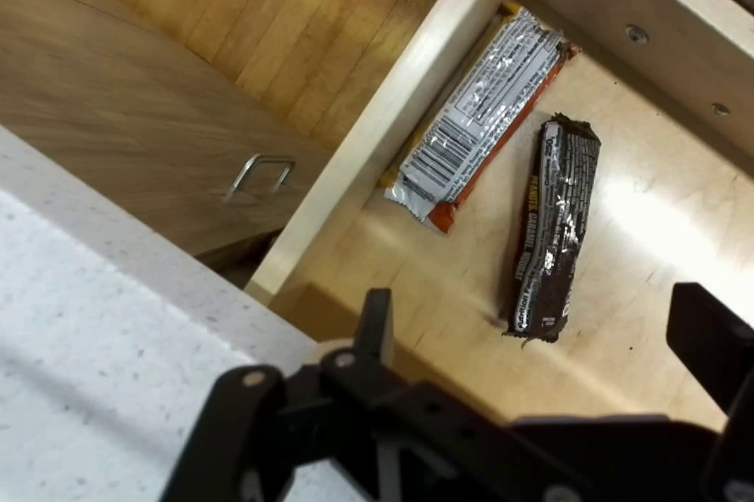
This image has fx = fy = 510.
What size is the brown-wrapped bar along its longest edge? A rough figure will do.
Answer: approx. 120 mm
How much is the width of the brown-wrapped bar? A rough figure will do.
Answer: approx. 35 mm
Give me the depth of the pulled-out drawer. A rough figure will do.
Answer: approx. 308 mm
